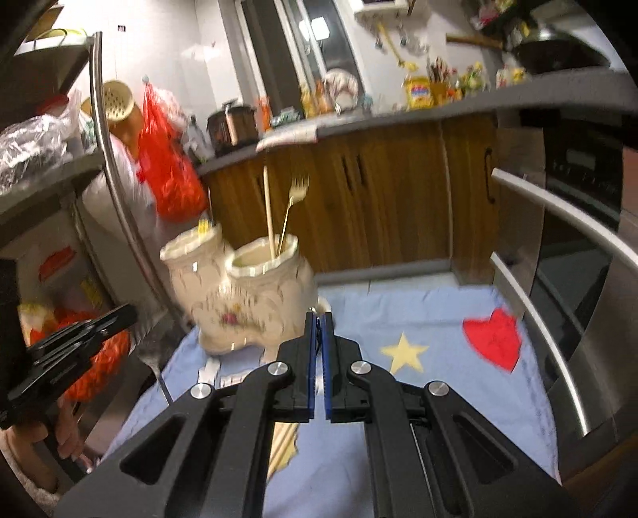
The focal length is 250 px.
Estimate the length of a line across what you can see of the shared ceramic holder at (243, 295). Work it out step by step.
Physical size ~ 15.3 cm
Edge pixels: (218, 225), (274, 350)
Size in pixels = sqrt((274 - 218)**2 + (350 - 225)**2) = 137 px
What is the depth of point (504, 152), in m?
0.387
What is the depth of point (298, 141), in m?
0.924
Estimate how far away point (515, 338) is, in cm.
18.6
